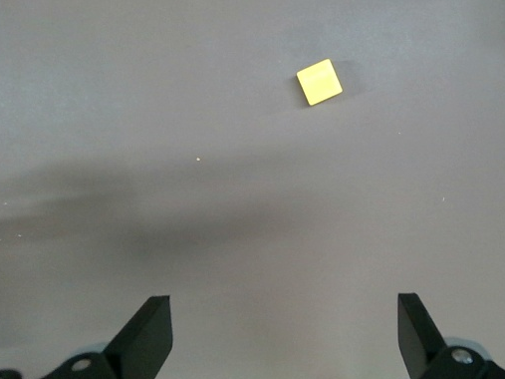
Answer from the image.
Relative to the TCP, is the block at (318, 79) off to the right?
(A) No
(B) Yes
B
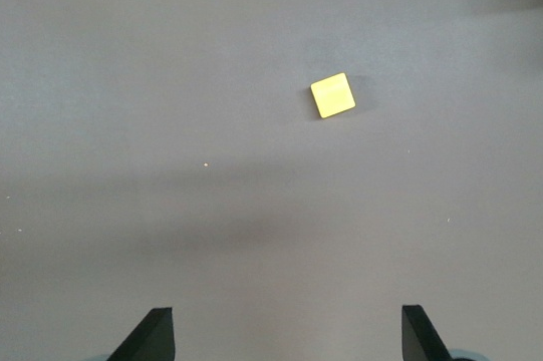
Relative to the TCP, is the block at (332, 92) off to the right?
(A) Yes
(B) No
A
